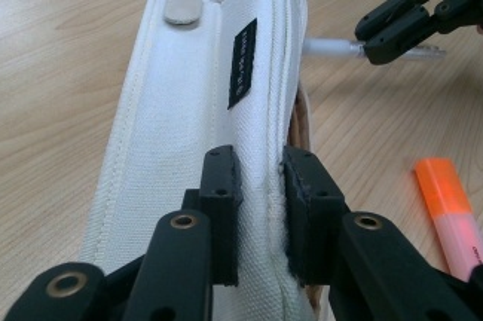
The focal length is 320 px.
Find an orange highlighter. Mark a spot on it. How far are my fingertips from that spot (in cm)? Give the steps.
Where the fingertips would meet: at (266, 184), depth ≈ 11.2 cm
Orange highlighter: at (465, 251), depth ≈ 18.7 cm
Ahead = object depth - fingertip depth = 18.7 - 11.2 = 7.5 cm
Right of the fingertips ≈ 12.3 cm
Down from the fingertips ≈ 4.1 cm
Straight-line distance = √(ahead² + right² + down²) = √(7.5² + 12.3² + 4.1²) = 15.0 cm
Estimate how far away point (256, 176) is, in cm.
10.8
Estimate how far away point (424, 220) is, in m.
0.209
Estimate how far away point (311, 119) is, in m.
0.228
